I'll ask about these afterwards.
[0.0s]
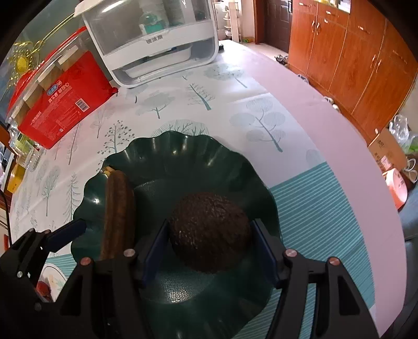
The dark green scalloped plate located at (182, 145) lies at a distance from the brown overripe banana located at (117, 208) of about 9.6 cm.
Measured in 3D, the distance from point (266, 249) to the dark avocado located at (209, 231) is 3.6 cm.
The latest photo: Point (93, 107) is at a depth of 29.5 cm.
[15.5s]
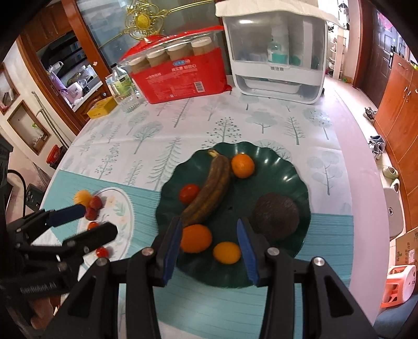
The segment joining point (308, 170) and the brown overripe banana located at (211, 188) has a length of 18.2 cm.
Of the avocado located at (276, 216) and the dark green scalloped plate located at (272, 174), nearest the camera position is the avocado.
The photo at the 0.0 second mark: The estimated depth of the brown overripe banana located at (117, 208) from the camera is 13.3 cm.
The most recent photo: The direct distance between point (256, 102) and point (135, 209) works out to 39.5 cm.
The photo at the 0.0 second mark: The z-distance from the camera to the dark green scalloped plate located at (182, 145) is 17.4 cm.
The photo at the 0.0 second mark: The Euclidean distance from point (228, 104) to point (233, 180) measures 13.9 cm.
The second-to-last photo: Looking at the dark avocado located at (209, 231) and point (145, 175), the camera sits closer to the dark avocado located at (209, 231).
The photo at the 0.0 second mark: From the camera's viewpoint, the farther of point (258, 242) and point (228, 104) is point (228, 104).
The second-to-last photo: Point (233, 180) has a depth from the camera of 15.1 cm.
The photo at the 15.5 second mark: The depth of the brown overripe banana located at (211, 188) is 23.4 cm.
